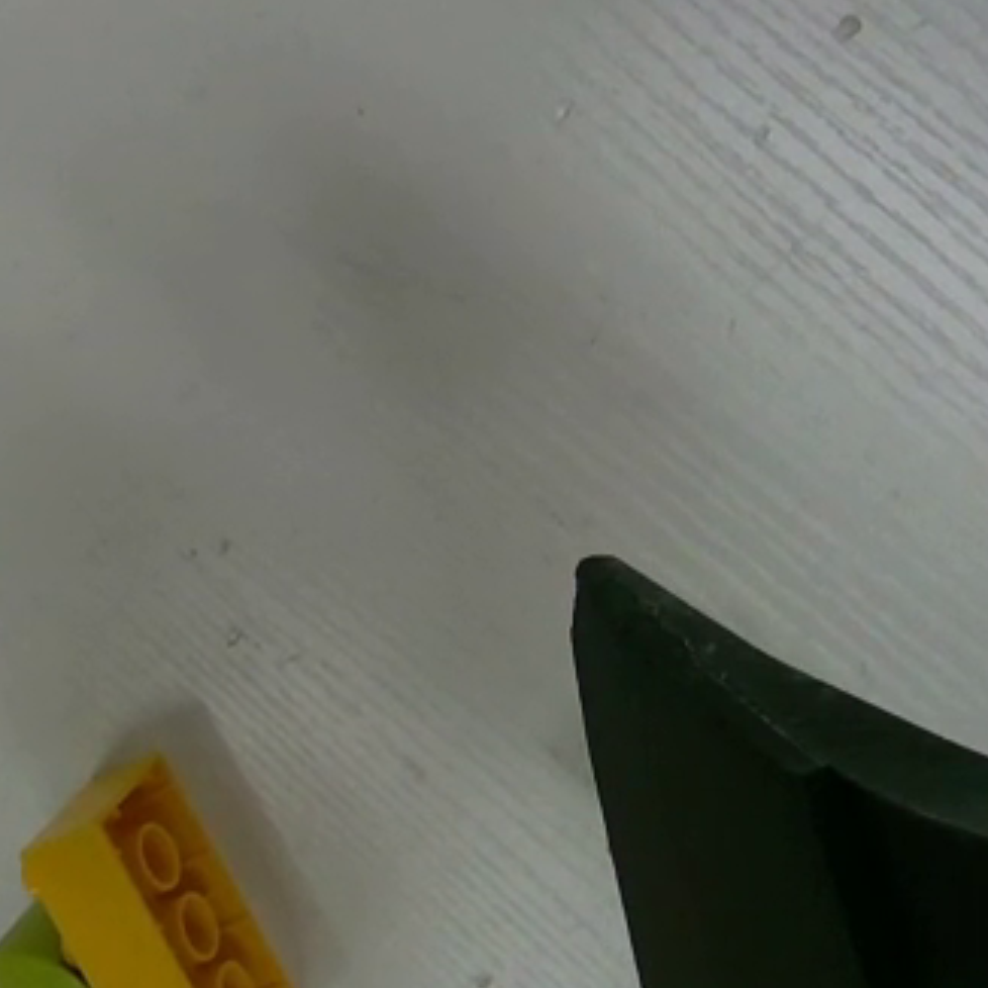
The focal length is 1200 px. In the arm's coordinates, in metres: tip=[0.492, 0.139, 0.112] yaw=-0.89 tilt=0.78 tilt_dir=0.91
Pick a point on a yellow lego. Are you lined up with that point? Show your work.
Yellow lego: at (140, 895)
Going straight down, the gripper lands at: (385, 485)
Offset right in the picture ≈ -0.043 m
Offset up in the picture ≈ -0.075 m
Picture right, in the arm's axes = (cos(yaw), sin(yaw)) = (cos(-0.89), sin(-0.89)) = (0.629, -0.777)
Picture up, in the arm's axes = (-sin(yaw), cos(yaw)) = (0.777, 0.629)
Move = offset right × picture right + offset up × picture up = -0.043 × (0.629, -0.777) + (-0.075) × (0.777, 0.629) = (-0.085, -0.014) m
Goal = tip + move = (0.492, 0.139) + (-0.085, -0.014) = (0.407, 0.125) m
Length of the move = √((-0.085)² + (-0.014)²) = 0.086 m
Lined up (within 0.02 m)? 0.086 ≥ 0.02, so no
